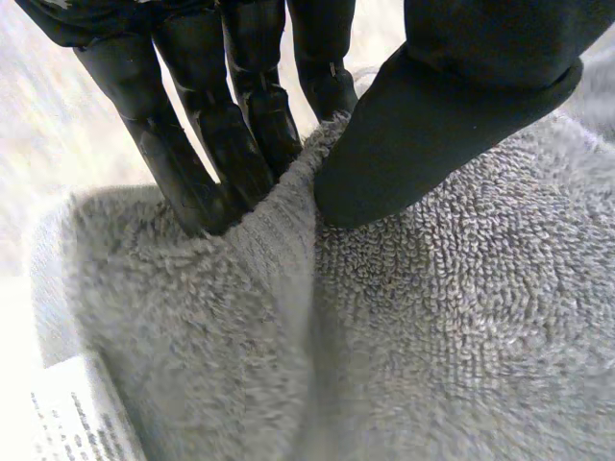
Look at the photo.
Let me know the depth of the spot at 18,20. Reply in plain English.
The spot at 18,20 sits about 17.1 inches away.
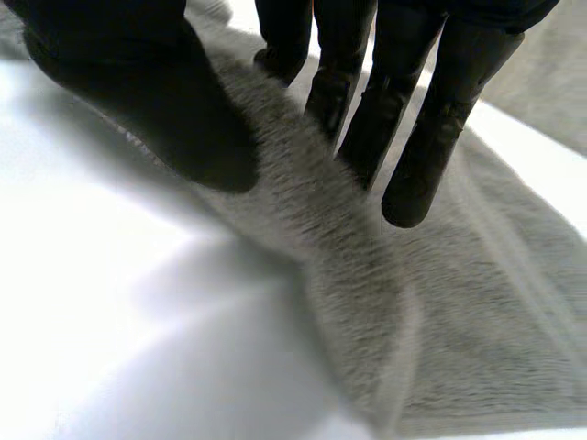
Let me know the depth of the spot at 580,139. Reply in plain English.
The spot at 580,139 sits about 20.3 inches away.
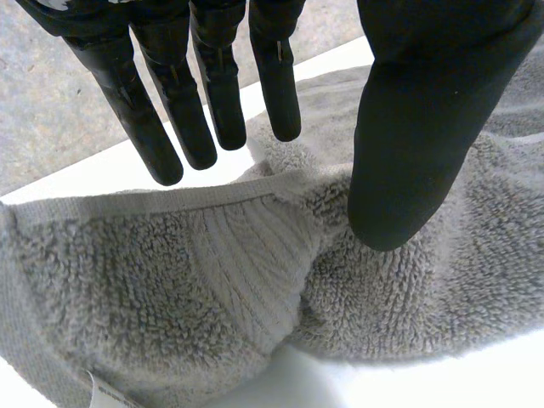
Let me know the depth of the spot at 342,57. Reply in plain English.
The spot at 342,57 sits about 26.8 inches away.
